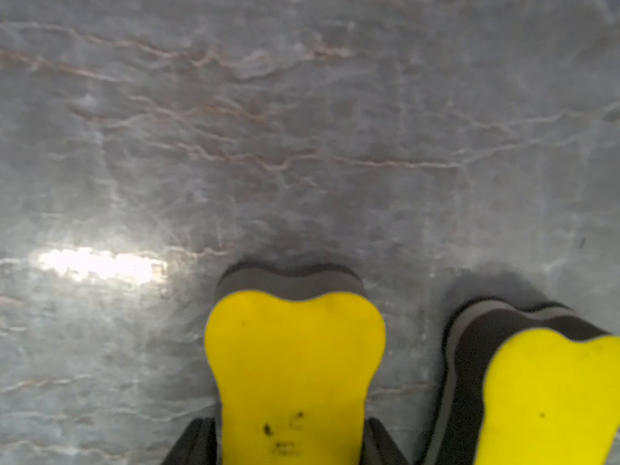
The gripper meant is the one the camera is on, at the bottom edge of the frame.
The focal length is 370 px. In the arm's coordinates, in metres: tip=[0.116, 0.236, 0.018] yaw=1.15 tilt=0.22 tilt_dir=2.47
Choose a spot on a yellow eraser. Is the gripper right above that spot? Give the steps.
Yellow eraser: pixel (294, 369)
Going straight down, the gripper lands at: (283, 444)
Gap right in the picture: about 0.002 m
Gap up in the picture: about 0.027 m
Picture right, in the arm's axes = (cos(yaw), sin(yaw)) = (cos(1.15), sin(1.15)) = (0.408, 0.913)
Picture up, in the arm's axes = (-sin(yaw), cos(yaw)) = (-0.913, 0.408)
Move = gap right * picture right + gap up * picture up = 0.002 * (0.408, 0.913) + 0.027 * (-0.913, 0.408) = (-0.024, 0.013) m
New position = tip + move = (0.116, 0.236) + (-0.024, 0.013) = (0.092, 0.249) m
Length of the move = sqrt((-0.024)^2 + 0.013^2) = 0.027 m
Lined up (within 0.02 m)? 0.027 >= 0.02, so no
